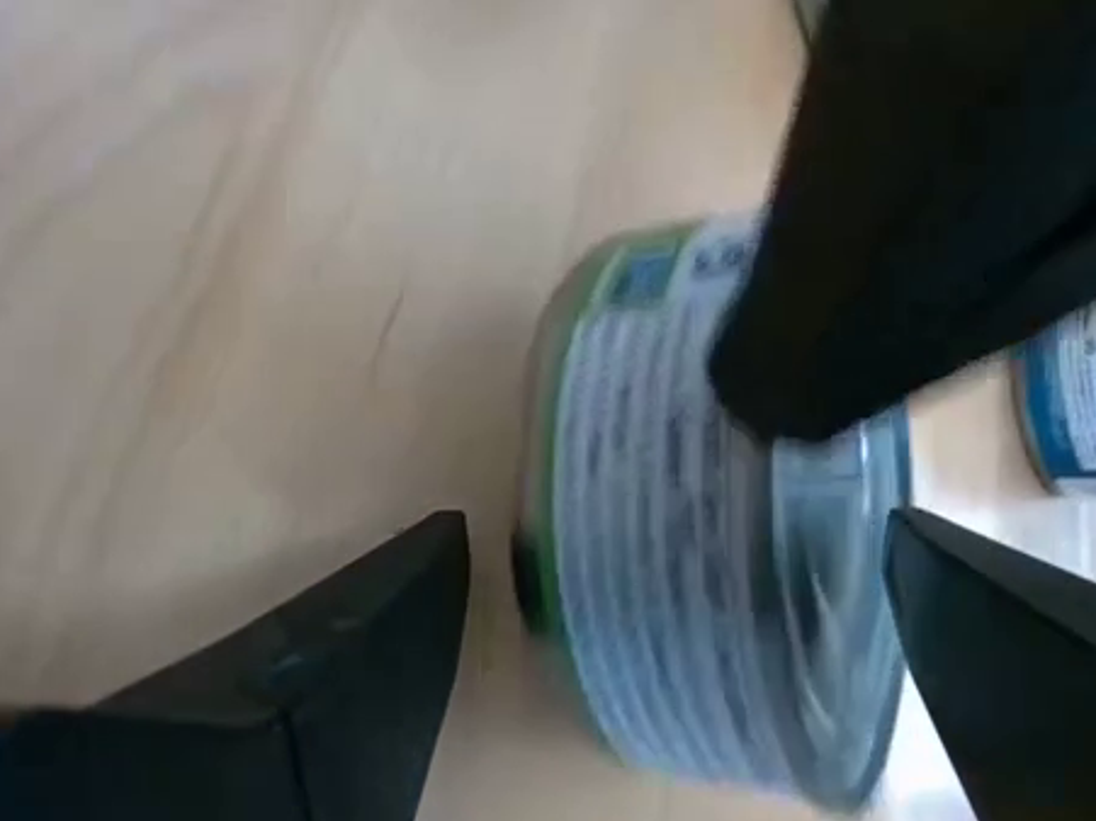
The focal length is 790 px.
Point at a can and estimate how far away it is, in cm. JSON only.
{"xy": [698, 540], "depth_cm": 9.2}
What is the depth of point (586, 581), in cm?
10.1
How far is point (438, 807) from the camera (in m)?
0.109
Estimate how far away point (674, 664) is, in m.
0.098
